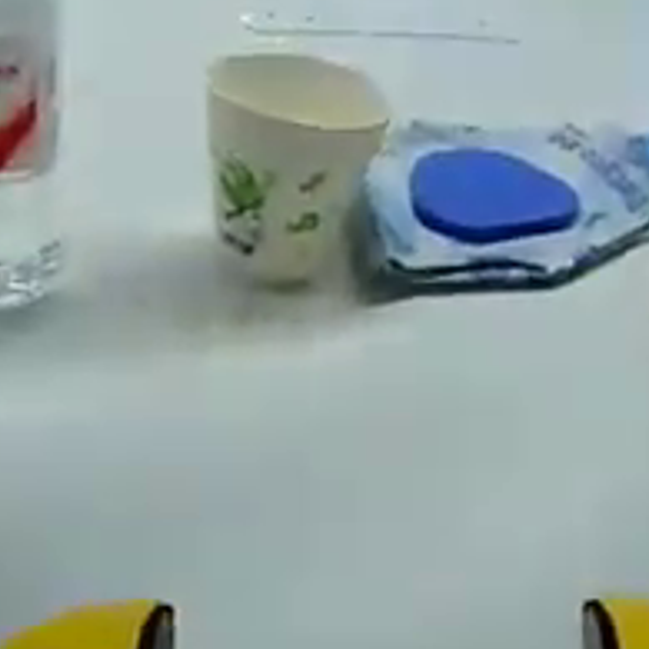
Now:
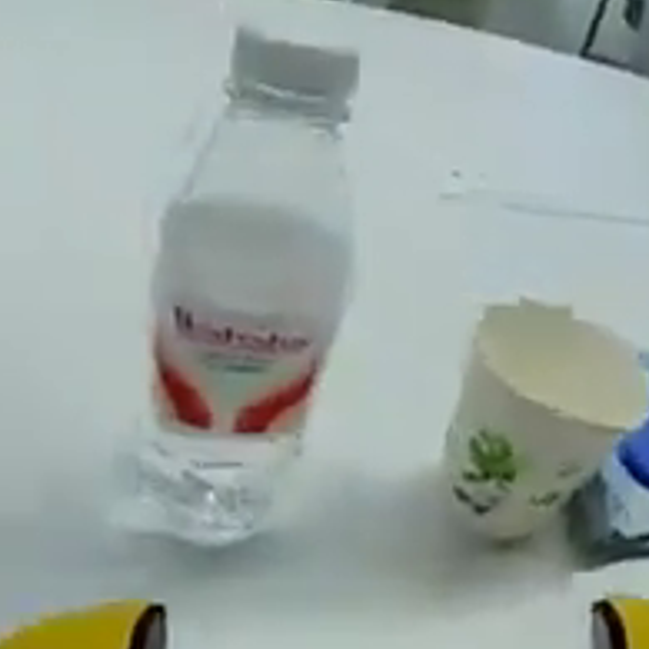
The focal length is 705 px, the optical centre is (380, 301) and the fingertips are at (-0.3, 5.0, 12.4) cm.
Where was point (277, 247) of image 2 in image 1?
out of view
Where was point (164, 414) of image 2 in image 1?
out of view
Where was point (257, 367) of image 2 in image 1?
out of view
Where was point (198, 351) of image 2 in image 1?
out of view
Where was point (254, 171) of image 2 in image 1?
out of view
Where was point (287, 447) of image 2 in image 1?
[38, 190]
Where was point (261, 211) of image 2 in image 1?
out of view
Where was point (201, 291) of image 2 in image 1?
out of view
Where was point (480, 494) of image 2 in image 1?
[242, 231]
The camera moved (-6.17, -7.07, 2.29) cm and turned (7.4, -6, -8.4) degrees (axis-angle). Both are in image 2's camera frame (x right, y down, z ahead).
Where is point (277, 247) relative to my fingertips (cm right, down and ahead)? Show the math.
In image 1: out of view, so can't triangulate
Depth by eye ≈ 16.9 cm
Right of the camera = (x − centre x) × depth / focal length = (277 − 380) × 16.9 / 705 = -2.5 cm
Down from the camera = (y − centre y) × depth / focal length = (247 − 301) × 16.9 / 705 = -1.3 cm
From the fingertips = (right, down, depth) − fingertips = (-2.5, -1.3, 16.9) − (-0.3, 5.0, 12.4) = (-2.2, -6.3, 4.5) cm
Between the fingers? no
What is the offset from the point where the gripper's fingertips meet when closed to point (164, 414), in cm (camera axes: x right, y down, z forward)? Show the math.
In image 1: out of view, so can't triangulate
Depth by eye ≈ 19.9 cm
Right of the camera ≈ -6.4 cm
Down from the camera ≈ 3.3 cm
From the fingertips = (right, down, depth) − fingertips = (-6.4, 3.3, 19.9) − (-0.3, 5.0, 12.4) = (-6.1, -1.7, 7.5) cm
Between the fingers? no
